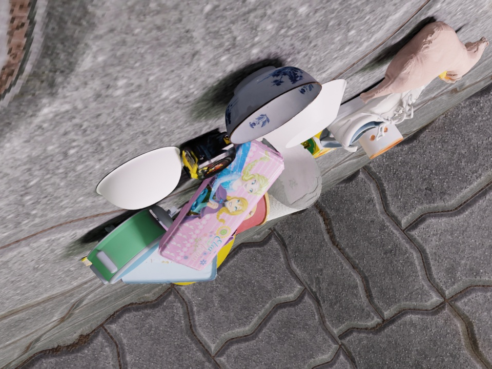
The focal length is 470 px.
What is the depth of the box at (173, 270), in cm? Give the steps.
Endpoints: (118, 279), (233, 236)
Real span ≈ 24.5 cm
Span in pixels = √((233 - 118)² + (279 - 236)²) = 123 px
Distance from the camera = focal length · real span / span in pixels = 470 · 24.5 / 123 = 93.6 cm
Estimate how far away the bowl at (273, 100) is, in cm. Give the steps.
Endpoints: (228, 137), (311, 75)
Real span ≈ 11.1 cm
Span in pixels = √((311 - 228)² + (137 - 75)²) = 104 px
Distance from the camera = focal length · real span / span in pixels = 470 · 11.1 / 104 = 50.2 cm
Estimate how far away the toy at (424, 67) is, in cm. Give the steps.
Endpoints: (444, 22), (364, 102)
Real span ≈ 18.6 cm
Span in pixels = √((444 - 364)² + (102 - 22)²) = 113 px
Distance from the camera = focal length · real span / span in pixels = 470 · 18.6 / 113 = 77.4 cm
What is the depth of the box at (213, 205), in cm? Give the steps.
Endpoints: (266, 145), (176, 262)
Real span ≈ 22.6 cm
Span in pixels = √((266 - 176)² + (262 - 145)²) = 148 px
Distance from the camera = focal length · real span / span in pixels = 470 · 22.6 / 148 = 71.8 cm
